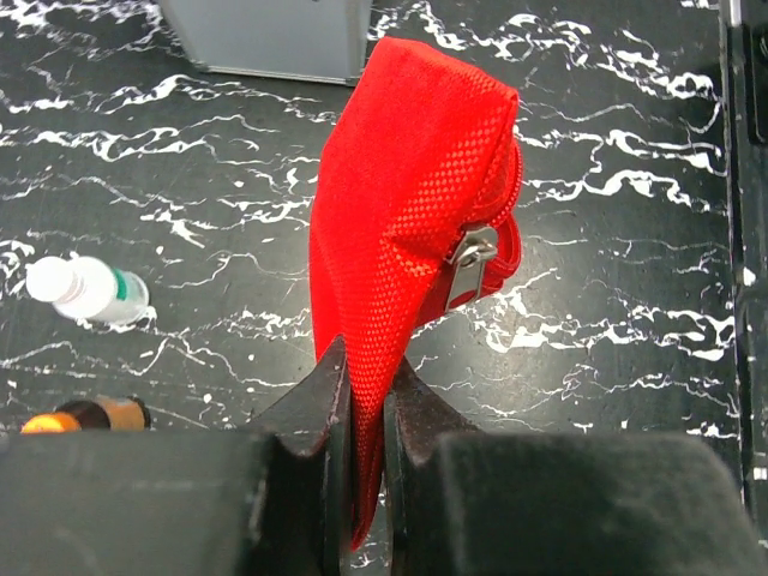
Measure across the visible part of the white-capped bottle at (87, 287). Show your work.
Real span: about 4.4 cm
Edges: (84, 318), (91, 257)
Span in pixels = sqrt((91 - 84)^2 + (318 - 257)^2) = 61 px
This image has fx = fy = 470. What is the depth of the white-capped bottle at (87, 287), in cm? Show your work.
Depth = focal length * real span / span in pixels = 470 * 4.4 / 61 = 33.9 cm
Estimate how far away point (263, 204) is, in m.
0.42
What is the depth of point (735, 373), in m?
0.40
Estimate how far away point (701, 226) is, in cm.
41.9
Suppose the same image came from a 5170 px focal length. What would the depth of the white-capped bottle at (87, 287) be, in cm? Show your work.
Depth = focal length * real span / span in pixels = 5170 * 4.4 / 61 = 372.9 cm
